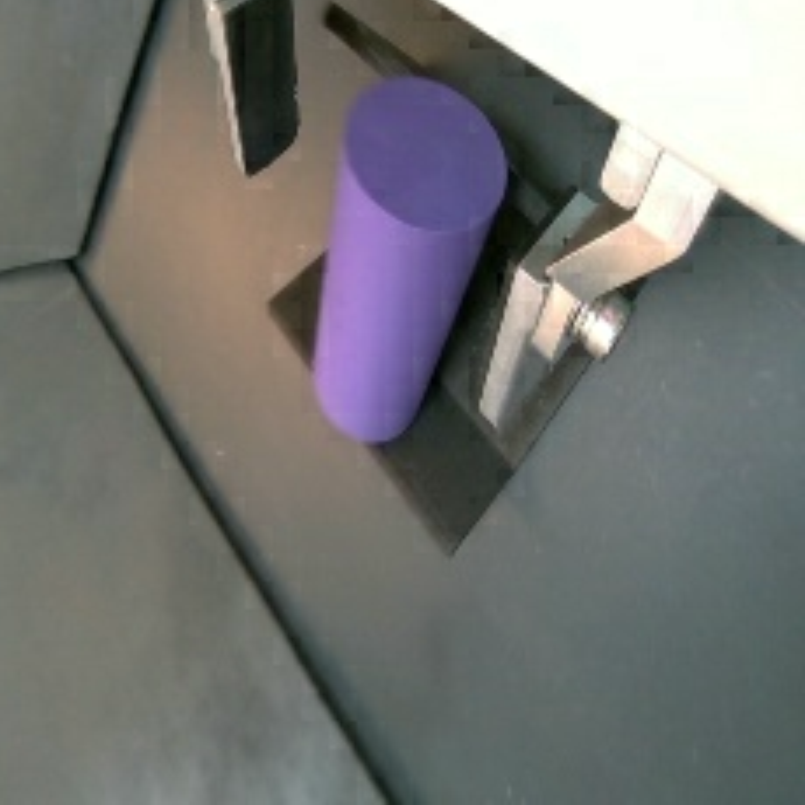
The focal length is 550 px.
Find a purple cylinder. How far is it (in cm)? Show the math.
Position in the image: (421, 173)
Edges: (331, 250), (470, 270)
Size in pixels = sqrt((470 - 331)**2 + (270 - 250)**2) = 140 px
Real size ~ 4.3 cm
Depth = focal length * real size / size in pixels = 550 * 4.3 / 140 = 16.9 cm
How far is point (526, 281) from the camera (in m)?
0.10
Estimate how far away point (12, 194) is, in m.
0.37
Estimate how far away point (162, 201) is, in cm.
34.6
